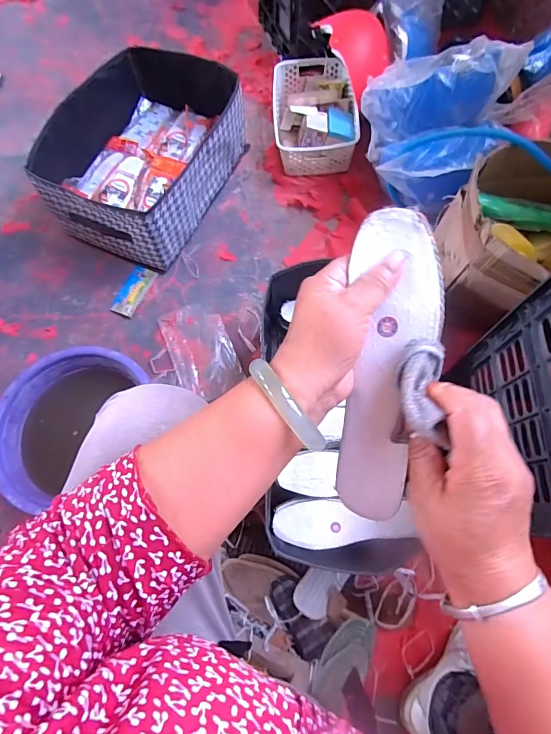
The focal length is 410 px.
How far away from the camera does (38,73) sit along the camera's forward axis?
1208 millimetres

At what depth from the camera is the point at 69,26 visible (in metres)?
1.29

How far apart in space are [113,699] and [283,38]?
1378mm

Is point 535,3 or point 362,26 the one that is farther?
point 535,3

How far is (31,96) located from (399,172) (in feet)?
3.47

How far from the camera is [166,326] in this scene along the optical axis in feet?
2.89

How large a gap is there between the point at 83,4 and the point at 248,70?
25.01 inches

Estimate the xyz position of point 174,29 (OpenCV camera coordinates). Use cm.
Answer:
(-30.4, -101.6, 123.8)

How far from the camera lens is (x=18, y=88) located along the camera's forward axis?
1152 millimetres

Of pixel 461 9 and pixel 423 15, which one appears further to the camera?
pixel 461 9

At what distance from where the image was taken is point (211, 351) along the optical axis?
0.88 m

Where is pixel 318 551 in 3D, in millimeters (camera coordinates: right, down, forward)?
(63, 273, 608)

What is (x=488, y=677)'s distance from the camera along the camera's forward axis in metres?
0.24

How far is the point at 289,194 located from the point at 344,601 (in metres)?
0.87

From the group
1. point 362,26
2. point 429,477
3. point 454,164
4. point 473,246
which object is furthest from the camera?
point 362,26

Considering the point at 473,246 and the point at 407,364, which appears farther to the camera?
the point at 473,246

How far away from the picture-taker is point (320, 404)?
10.87 inches

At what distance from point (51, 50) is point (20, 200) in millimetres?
588

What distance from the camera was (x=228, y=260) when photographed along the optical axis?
3.123 feet

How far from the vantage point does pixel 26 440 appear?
74.8cm

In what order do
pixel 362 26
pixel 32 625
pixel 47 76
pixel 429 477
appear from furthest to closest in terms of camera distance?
1. pixel 47 76
2. pixel 362 26
3. pixel 429 477
4. pixel 32 625

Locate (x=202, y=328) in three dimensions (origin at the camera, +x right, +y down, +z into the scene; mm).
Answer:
(-157, -82, 886)

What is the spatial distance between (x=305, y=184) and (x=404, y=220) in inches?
31.65
